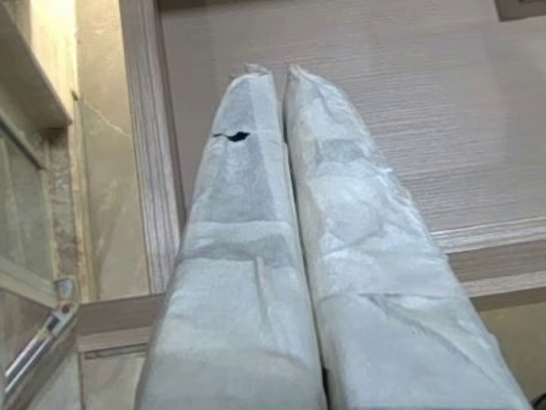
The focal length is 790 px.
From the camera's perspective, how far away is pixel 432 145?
0.53 m

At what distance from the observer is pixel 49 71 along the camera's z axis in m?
0.64

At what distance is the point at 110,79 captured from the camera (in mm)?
802

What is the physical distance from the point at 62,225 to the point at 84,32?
0.22m

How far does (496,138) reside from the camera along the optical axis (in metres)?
0.54

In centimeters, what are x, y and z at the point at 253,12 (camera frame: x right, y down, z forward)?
(-1.5, -13.5, 54.0)

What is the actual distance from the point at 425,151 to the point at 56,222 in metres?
0.37

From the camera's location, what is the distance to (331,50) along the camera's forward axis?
539 mm

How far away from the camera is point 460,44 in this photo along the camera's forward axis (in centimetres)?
54.7

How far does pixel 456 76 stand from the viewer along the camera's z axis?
542mm

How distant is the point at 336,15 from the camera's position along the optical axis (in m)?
0.54

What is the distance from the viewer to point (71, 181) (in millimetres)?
741

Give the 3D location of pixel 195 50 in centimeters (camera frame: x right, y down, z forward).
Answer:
(-5.5, -10.6, 53.1)

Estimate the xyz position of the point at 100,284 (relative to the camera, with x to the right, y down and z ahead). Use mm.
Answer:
(-169, 77, 757)
